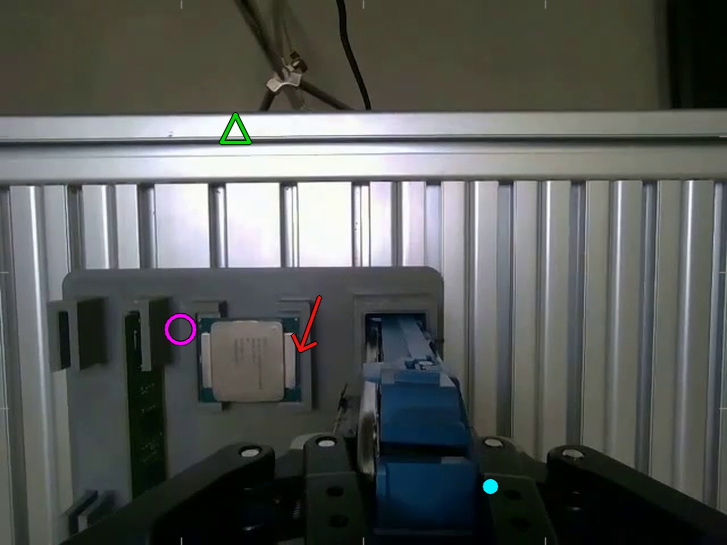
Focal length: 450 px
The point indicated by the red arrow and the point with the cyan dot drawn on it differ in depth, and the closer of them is the point with the cyan dot drawn on it.
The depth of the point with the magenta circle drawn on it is 9.4 inches.
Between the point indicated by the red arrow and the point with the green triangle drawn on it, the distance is 4.9 inches.
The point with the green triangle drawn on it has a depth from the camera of 9.7 inches.
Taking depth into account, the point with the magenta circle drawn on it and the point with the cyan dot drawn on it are 7.5 inches apart.
